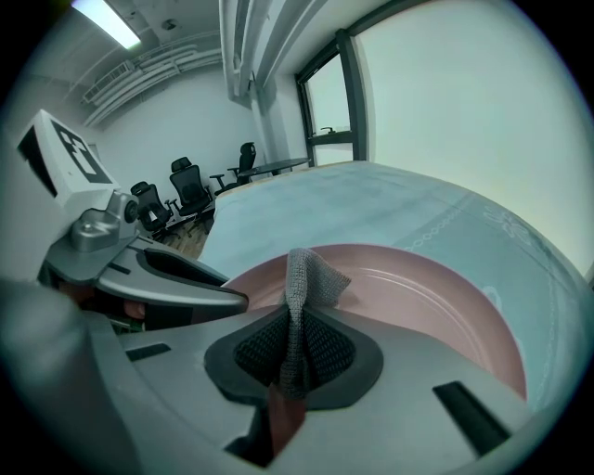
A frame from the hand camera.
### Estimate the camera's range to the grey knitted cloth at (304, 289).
roughly 0.109 m

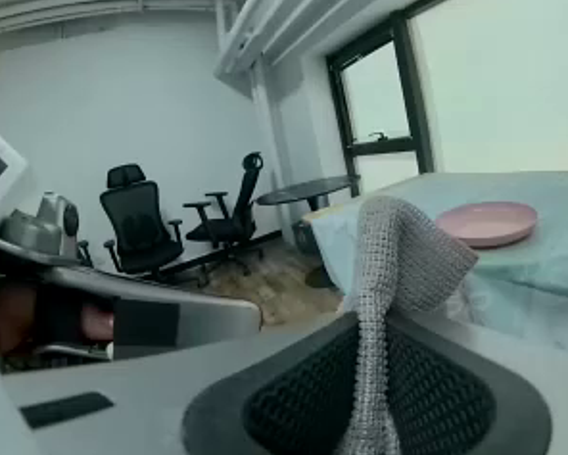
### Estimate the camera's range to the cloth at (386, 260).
roughly 0.106 m

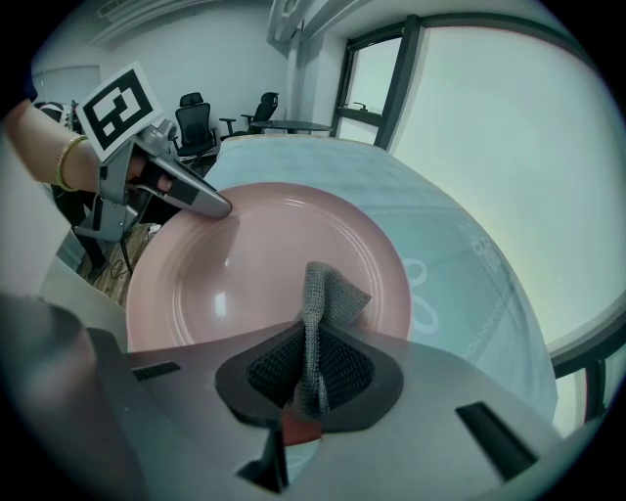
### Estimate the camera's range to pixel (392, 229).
roughly 0.223 m

